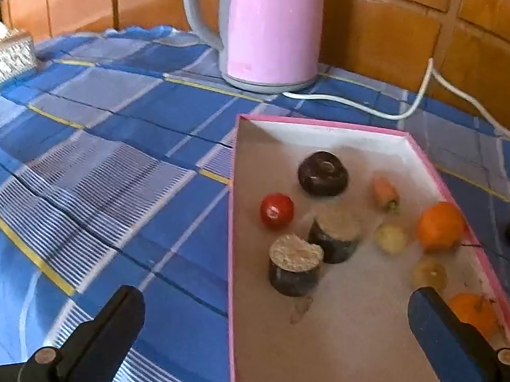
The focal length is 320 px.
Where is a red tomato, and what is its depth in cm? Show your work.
Location: (277, 210)
Edge pixels: (277, 193), (277, 231)
Apparent size = 231 − 193 = 38 px
Physical size ≈ 2.7 cm
Depth = focal length × physical size ÷ apparent size = 320 × 2.7 ÷ 38 = 22.7 cm
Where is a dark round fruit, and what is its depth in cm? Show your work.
Location: (323, 173)
Edge pixels: (308, 156), (335, 196)
Apparent size = √((335 − 308)² + (196 − 156)²) = 48 px
Physical size ≈ 4.1 cm
Depth = focal length × physical size ÷ apparent size = 320 × 4.1 ÷ 48 = 27.3 cm
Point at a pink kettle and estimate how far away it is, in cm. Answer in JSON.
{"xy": [273, 6], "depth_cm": 33.6}
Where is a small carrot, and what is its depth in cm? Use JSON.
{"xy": [384, 192], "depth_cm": 25.8}
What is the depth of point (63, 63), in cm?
49.0
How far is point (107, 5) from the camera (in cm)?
63.4
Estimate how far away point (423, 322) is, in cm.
9.3
